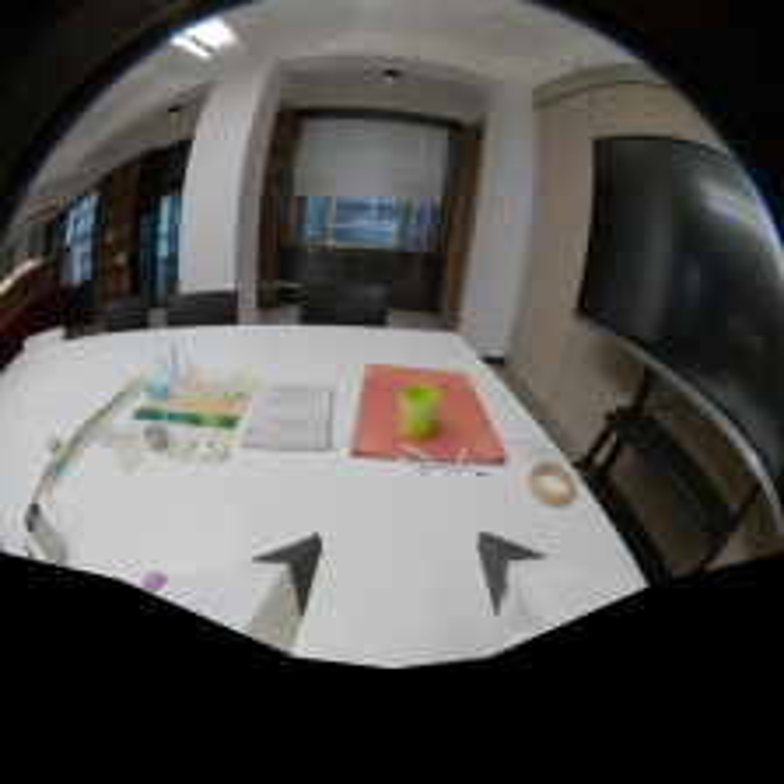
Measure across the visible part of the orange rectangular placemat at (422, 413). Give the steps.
True size ≈ 29.1 cm
Edges: (357, 410), (486, 417)
Apparent size = √((486 − 357)² + (417 − 410)²) = 129 px
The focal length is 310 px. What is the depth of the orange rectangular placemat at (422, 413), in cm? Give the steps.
Distance from the camera = focal length × true size ÷ apparent size = 310 × 29.1 ÷ 129 = 69.9 cm
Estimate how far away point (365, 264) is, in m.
4.504
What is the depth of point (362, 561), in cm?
35.4
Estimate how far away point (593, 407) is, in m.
1.703
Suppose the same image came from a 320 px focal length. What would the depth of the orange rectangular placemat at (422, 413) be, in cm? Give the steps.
Distance from the camera = focal length × true size ÷ apparent size = 320 × 29.1 ÷ 129 = 72.2 cm
